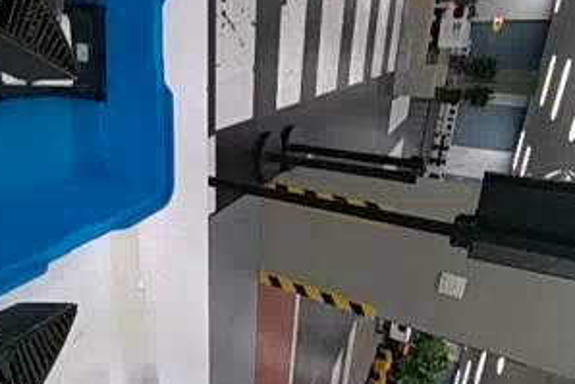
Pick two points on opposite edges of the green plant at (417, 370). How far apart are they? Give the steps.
Real size: about 89.7 cm
Endpoints: (402, 370), (440, 370)
Size in pixels = 440 - 402 = 38 px
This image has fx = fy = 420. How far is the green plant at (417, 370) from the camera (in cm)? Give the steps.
Distance from the camera = focal length * real size / size in pixels = 420 * 89.7 / 38 = 991.4 cm
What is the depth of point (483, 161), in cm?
1094.7
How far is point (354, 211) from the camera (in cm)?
164.0
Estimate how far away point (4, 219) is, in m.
0.339
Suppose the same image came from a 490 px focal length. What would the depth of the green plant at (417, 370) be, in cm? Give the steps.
Distance from the camera = focal length * real size / size in pixels = 490 * 89.7 / 38 = 1156.7 cm
